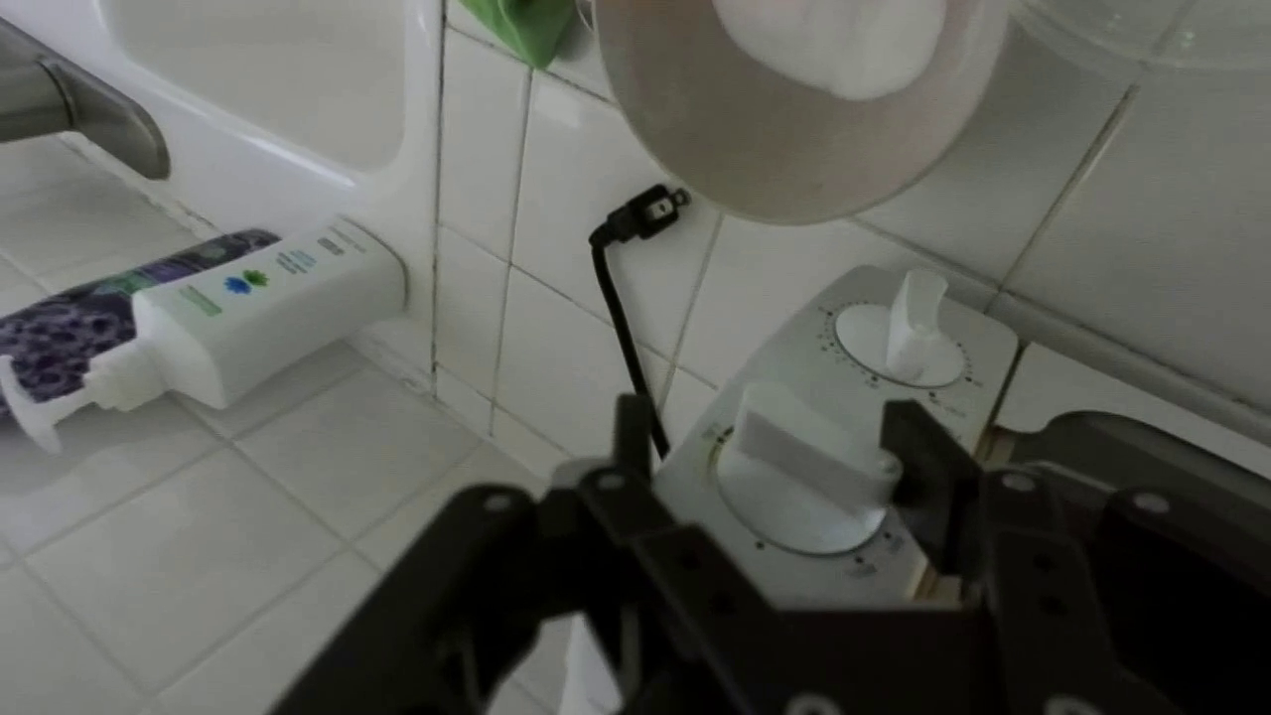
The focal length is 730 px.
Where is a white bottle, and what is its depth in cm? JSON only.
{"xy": [231, 321], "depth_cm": 38.6}
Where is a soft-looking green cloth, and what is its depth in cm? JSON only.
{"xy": [540, 31], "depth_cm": 30.1}
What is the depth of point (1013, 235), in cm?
25.4
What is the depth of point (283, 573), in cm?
39.5
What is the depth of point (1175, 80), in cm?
21.1
